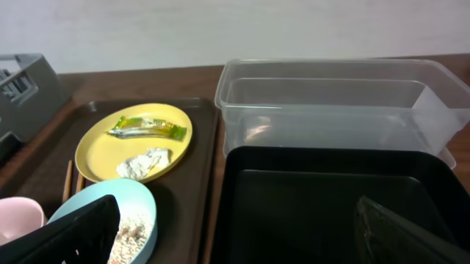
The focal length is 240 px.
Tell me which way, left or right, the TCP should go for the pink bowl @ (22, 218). left
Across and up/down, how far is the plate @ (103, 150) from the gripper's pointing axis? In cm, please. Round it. 21 centimetres to the left and 12 centimetres down
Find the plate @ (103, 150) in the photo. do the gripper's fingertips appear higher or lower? lower
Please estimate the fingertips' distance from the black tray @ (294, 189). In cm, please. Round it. 24 centimetres
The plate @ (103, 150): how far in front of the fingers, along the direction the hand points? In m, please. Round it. 0.27 metres
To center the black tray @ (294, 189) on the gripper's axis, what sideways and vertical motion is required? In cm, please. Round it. 8 centimetres to the right and 13 centimetres down
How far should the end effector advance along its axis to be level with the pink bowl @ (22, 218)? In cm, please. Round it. 14 centimetres
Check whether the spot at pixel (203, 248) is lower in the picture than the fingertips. yes
